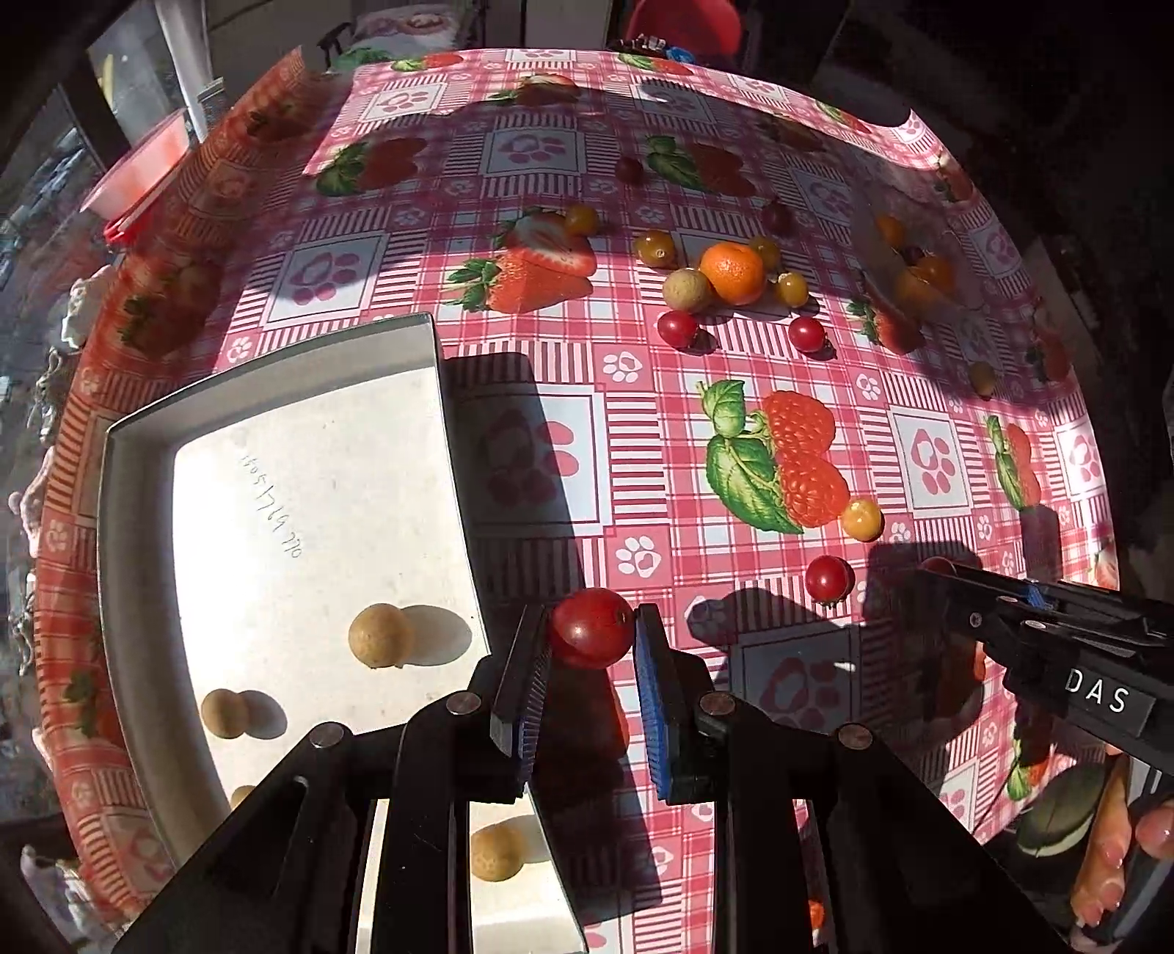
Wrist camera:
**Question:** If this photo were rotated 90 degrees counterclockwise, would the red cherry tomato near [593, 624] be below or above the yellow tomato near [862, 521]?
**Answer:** below

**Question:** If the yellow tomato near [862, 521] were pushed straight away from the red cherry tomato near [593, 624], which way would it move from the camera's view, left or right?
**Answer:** right

